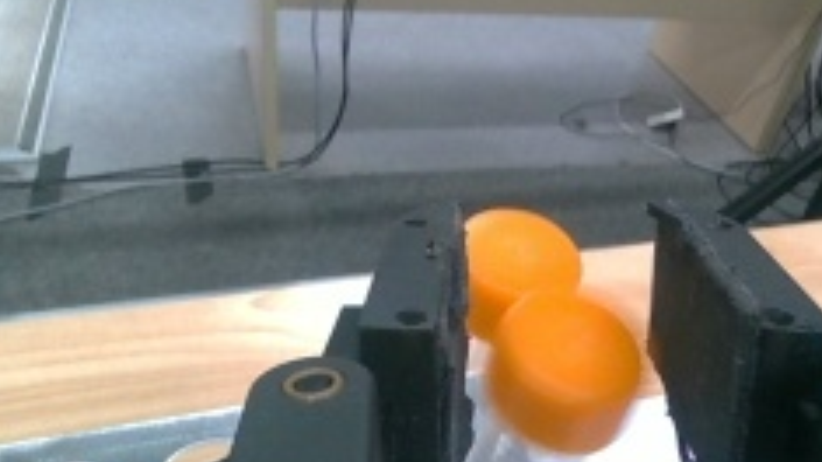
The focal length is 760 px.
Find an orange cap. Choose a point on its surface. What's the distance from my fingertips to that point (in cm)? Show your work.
Where the fingertips would meet: pixel (551, 298), depth ≈ 11.2 cm
Orange cap: pixel (561, 365), depth ≈ 9.6 cm
Forward = object depth − fingertip depth = 9.6 − 11.2 = -1.6 cm
Right of the fingertips ≈ 0.0 cm
Down from the fingertips ≈ 0.7 cm
Distance = √(forward² + right² + down²) = √((-1.6)² + 0.0² + 0.7²) = 1.7 cm
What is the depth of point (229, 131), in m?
1.607
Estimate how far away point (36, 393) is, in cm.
25.9
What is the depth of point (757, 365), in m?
0.079
